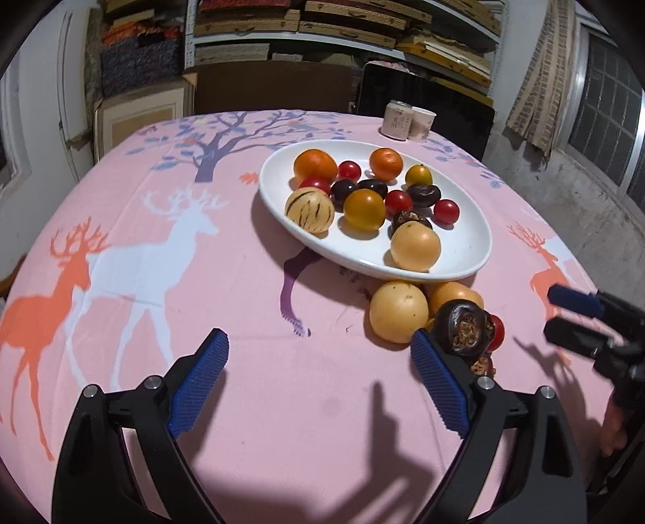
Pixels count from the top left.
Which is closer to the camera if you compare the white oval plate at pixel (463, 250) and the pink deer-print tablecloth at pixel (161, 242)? The pink deer-print tablecloth
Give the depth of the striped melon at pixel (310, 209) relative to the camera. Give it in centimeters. About 19.0 cm
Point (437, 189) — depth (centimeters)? About 25.5 cm
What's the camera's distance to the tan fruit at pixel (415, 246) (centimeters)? About 17.6 cm
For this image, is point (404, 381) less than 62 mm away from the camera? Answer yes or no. No
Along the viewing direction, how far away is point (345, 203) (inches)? About 8.5 in
